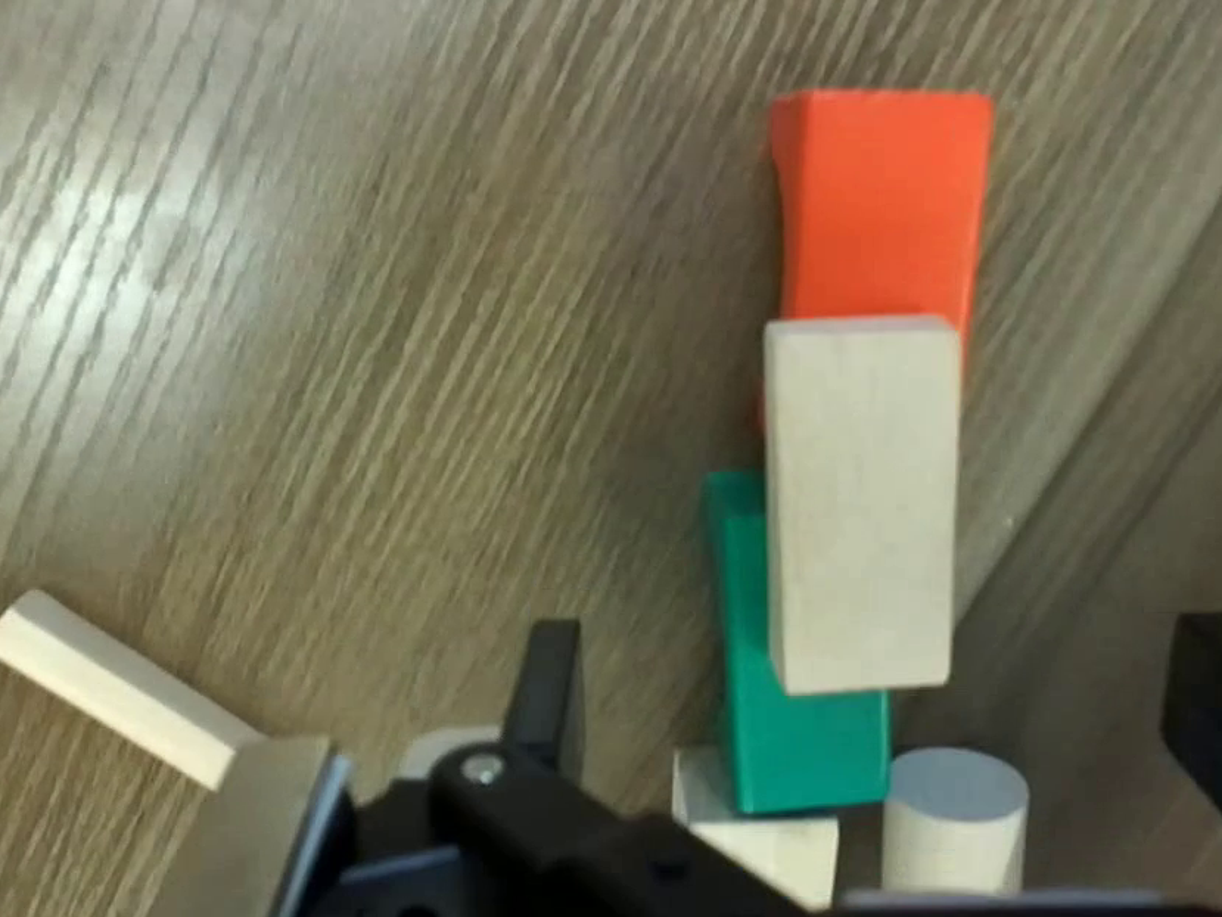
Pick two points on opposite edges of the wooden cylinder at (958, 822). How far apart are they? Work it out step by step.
Physical span ≈ 2.8 cm
Edge pixels: (884, 817), (1026, 827)
Span in pixels = √((1026 - 884)² + (827 - 817)²) = 142 px
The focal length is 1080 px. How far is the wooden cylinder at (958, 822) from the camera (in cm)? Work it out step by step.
Depth = focal length · physical span / span in pixels = 1080 · 2.8 / 142 = 21.3 cm
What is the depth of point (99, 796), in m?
0.22
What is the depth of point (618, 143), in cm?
19.0
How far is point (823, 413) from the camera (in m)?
0.17
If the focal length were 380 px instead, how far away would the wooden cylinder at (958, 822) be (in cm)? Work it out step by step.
Depth = focal length · physical span / span in pixels = 380 · 2.8 / 142 = 7.5 cm
